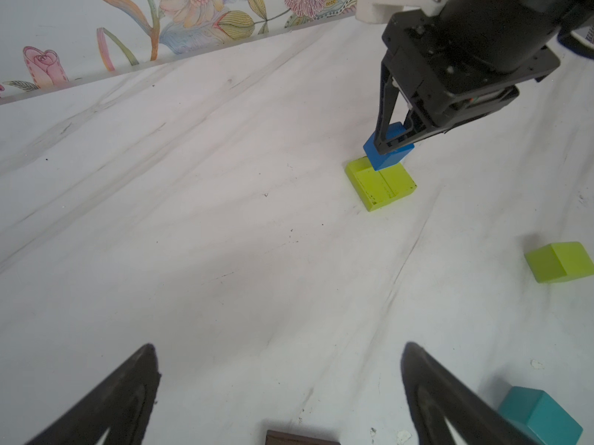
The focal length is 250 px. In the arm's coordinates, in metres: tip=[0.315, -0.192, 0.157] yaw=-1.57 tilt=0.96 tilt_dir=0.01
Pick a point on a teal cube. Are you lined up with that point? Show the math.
Teal cube: pixel (532, 411)
Where the gripper would land if it went straight down: (278, 359)
Gap right in the picture ~ 0.189 m
Gap up in the picture ~ -0.033 m
Picture right, in the arm's axes = (cos(yaw), sin(yaw)) = (cos(-1.57), sin(-1.57)) = (0.001, -1.000)
Picture up, in the arm's axes = (-sin(yaw), cos(yaw)) = (1.000, 0.001)
Move = gap right * picture right + gap up * picture up = 0.189 * (0.001, -1.000) + (-0.033) * (1.000, 0.001) = (-0.033, -0.189) m
Goal = tip + move = (0.315, -0.192) + (-0.033, -0.189) = (0.282, -0.381) m
Distance to move = sqrt((-0.033)**2 + (-0.189)**2) = 0.192 m
Lined up (within 0.02 m)? 0.192 >= 0.02, so no
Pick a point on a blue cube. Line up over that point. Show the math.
Blue cube: pixel (381, 161)
Where the gripper would land if it went straight down: (278, 359)
Gap right in the picture ~ 0.107 m
Gap up in the picture ~ 0.169 m
Picture right, in the arm's axes = (cos(yaw), sin(yaw)) = (cos(-1.57), sin(-1.57)) = (0.001, -1.000)
Picture up, in the arm's axes = (-sin(yaw), cos(yaw)) = (1.000, 0.001)
Move = gap right * picture right + gap up * picture up = 0.107 * (0.001, -1.000) + 0.169 * (1.000, 0.001) = (0.169, -0.107) m
Goal = tip + move = (0.315, -0.192) + (0.169, -0.107) = (0.484, -0.299) m
Distance to move = sqrt(0.169**2 + (-0.107)**2) = 0.200 m
Lined up before the move (within 0.02 m)? 0.200 >= 0.02, so no
